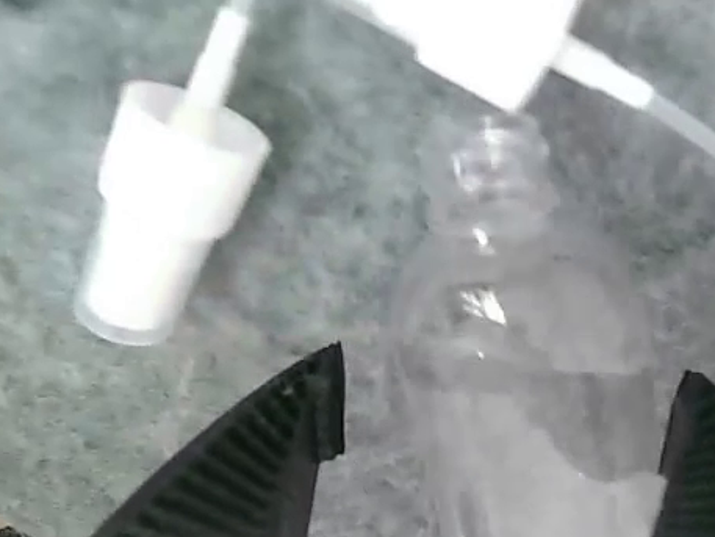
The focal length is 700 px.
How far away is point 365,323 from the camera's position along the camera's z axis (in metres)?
0.144

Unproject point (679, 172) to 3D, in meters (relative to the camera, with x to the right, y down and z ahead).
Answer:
(0.060, -0.018, 0.126)

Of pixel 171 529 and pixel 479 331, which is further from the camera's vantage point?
pixel 479 331

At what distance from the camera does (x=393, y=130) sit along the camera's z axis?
0.420 ft

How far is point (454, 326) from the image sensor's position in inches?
5.54

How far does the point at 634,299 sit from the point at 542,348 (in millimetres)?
21

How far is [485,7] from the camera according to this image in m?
0.102

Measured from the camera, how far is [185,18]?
0.404 feet

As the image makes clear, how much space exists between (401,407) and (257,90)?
0.234 feet

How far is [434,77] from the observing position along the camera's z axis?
123 mm

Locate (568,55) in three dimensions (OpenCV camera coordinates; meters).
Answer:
(0.033, -0.034, 0.109)

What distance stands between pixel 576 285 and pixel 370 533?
0.077 m

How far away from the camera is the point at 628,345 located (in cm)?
14.0

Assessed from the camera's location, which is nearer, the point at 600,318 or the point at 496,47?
the point at 496,47

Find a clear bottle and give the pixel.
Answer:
[513,291]

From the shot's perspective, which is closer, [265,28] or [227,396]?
[265,28]

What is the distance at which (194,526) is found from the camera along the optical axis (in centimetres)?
9.3

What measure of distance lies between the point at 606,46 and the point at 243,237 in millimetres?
76
